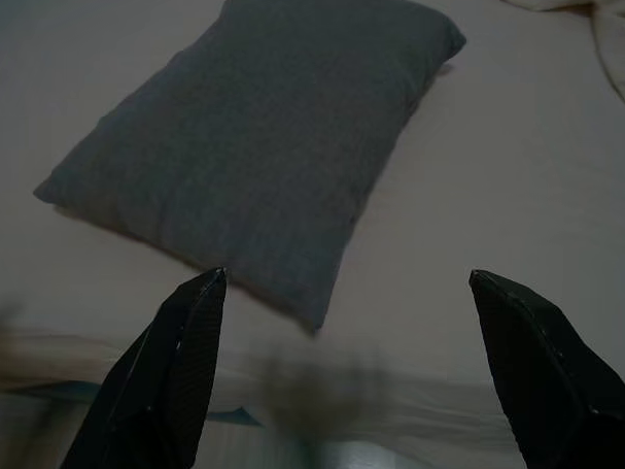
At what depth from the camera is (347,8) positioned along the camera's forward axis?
426mm

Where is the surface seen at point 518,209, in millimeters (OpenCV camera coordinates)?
(212, -26, 431)

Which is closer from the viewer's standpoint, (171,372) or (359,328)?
(171,372)

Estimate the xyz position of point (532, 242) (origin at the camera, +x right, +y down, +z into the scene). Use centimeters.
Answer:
(21.6, 0.8, 41.1)

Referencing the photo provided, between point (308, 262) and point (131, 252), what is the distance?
189 millimetres

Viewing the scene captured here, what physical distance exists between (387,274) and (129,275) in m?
0.232

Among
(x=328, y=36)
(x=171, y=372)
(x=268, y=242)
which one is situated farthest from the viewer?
(x=328, y=36)

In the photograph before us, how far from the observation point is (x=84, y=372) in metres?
0.373

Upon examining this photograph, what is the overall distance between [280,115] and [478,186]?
0.754 ft

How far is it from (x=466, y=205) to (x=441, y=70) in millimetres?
211

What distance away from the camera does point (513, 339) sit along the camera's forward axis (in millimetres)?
90

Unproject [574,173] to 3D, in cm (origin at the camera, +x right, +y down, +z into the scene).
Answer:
(28.9, -6.7, 46.2)

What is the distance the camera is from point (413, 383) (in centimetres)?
35.4

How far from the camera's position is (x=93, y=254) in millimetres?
387

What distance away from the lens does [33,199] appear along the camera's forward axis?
415 mm

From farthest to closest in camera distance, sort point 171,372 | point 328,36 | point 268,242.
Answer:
1. point 328,36
2. point 268,242
3. point 171,372

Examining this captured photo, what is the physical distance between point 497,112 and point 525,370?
48.9cm

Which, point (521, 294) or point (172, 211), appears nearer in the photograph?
point (521, 294)

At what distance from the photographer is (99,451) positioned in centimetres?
6.1

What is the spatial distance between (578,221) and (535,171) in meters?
0.069

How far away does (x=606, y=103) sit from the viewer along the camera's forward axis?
52.6cm

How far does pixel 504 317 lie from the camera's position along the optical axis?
0.310ft
